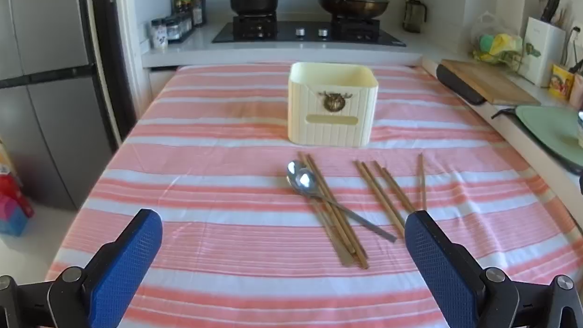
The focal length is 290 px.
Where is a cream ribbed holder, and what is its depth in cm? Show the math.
Position in the image: (330, 99)
Opposite edges: (288, 102), (374, 106)
Span in pixels = √((374 − 288)² + (106 − 102)²) = 86 px
True span ≈ 15.6 cm
Depth = focal length × true span / span in pixels = 290 × 15.6 / 86 = 52.6 cm
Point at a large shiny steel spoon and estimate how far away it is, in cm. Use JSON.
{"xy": [301, 180], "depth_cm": 42.6}
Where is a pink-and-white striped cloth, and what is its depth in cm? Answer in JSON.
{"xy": [246, 299], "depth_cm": 28.2}
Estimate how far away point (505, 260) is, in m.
0.289
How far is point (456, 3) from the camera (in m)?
0.993
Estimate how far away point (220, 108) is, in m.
0.676
